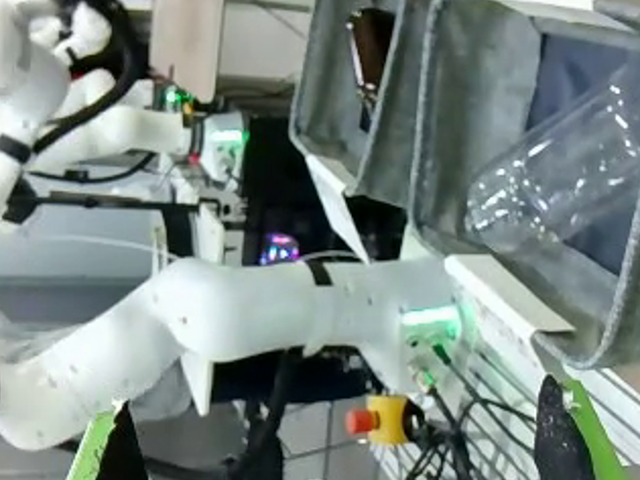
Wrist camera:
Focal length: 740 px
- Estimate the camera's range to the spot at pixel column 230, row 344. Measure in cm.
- 88 cm
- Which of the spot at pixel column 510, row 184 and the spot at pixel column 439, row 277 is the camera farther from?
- The spot at pixel column 439, row 277
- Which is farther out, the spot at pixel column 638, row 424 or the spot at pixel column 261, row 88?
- The spot at pixel column 261, row 88
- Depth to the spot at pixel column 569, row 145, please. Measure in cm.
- 57 cm
